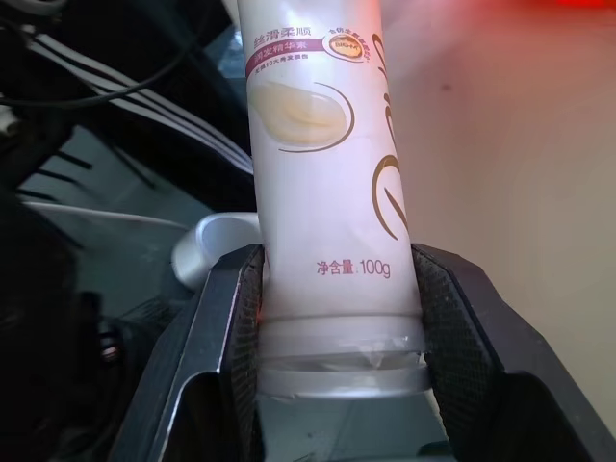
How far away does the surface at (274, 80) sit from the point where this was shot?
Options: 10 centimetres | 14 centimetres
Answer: 10 centimetres
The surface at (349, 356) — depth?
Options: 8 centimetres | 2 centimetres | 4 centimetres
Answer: 8 centimetres
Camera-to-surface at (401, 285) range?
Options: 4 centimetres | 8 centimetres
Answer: 8 centimetres
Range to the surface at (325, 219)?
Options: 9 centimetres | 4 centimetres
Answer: 9 centimetres
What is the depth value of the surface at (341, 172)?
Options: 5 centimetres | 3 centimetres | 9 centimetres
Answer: 9 centimetres
